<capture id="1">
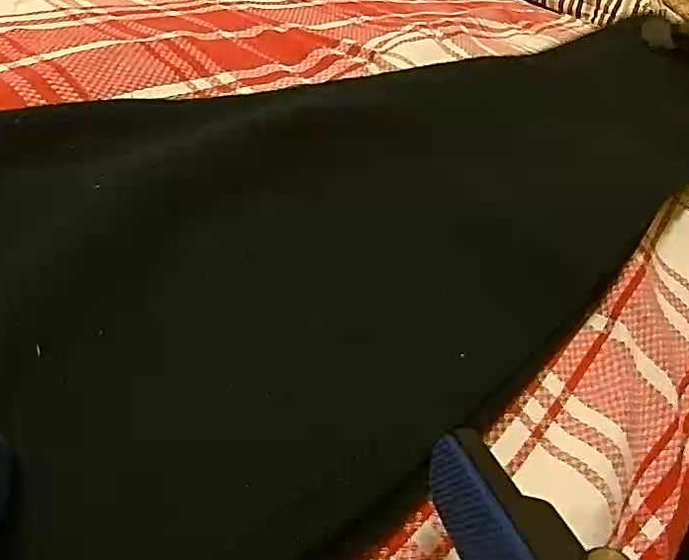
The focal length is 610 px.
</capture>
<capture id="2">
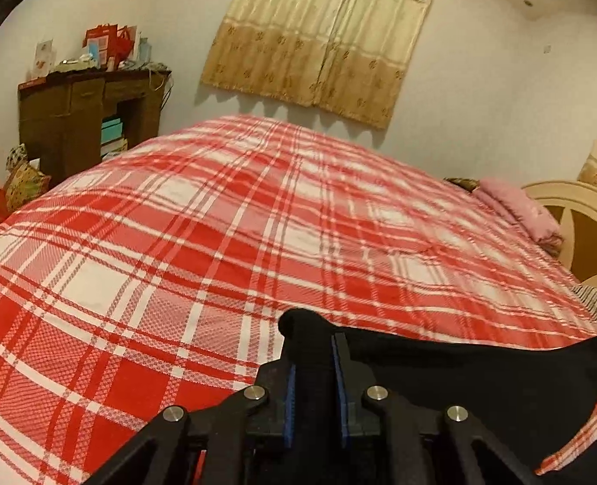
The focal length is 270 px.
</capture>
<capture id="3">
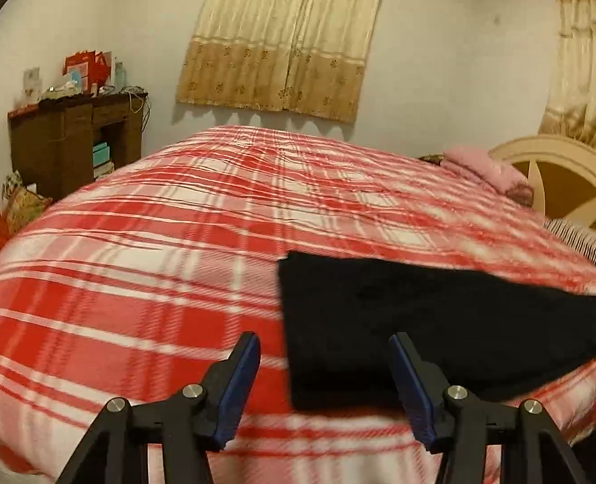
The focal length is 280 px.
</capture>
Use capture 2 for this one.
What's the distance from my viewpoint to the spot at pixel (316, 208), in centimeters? 41.0 cm
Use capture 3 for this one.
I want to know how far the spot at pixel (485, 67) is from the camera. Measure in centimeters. 166.0 cm
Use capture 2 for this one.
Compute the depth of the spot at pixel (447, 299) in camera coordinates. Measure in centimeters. 30.6 cm
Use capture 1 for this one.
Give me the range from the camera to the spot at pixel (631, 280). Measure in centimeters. 22.6 cm
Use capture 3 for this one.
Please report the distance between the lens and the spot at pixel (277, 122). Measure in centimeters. 219.8 cm
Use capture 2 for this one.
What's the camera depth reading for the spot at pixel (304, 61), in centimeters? 164.1 cm
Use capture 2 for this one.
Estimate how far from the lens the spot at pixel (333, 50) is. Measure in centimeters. 159.4 cm
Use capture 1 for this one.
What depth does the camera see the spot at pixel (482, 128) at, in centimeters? 24.8 cm
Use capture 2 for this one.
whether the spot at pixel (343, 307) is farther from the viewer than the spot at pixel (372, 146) no
